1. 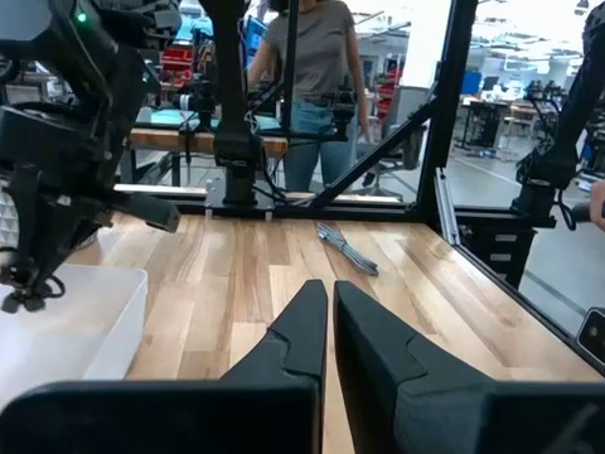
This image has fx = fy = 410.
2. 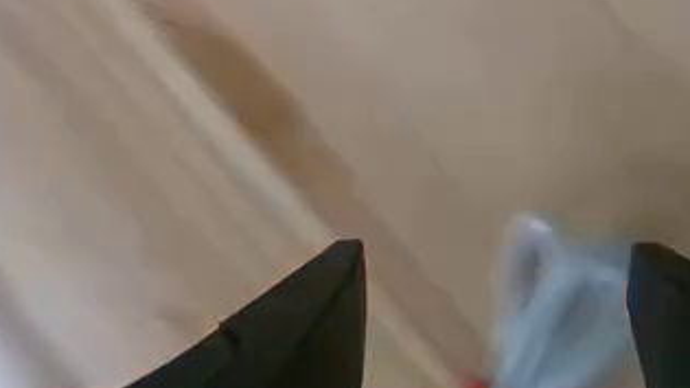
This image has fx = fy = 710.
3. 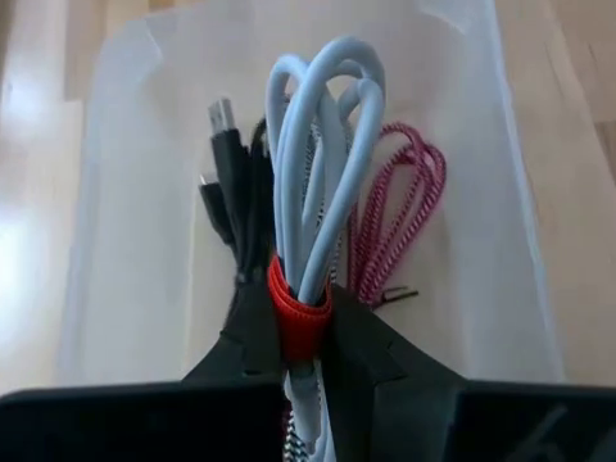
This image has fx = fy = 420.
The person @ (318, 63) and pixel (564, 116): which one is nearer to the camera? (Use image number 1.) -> Pixel (564, 116).
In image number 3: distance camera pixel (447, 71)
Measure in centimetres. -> 19.3 cm.
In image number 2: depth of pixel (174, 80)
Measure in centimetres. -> 20.5 cm.
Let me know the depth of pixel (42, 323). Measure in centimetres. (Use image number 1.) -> 39.6 cm.
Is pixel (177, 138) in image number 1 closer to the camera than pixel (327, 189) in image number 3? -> No.
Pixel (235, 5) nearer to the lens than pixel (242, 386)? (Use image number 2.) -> No.
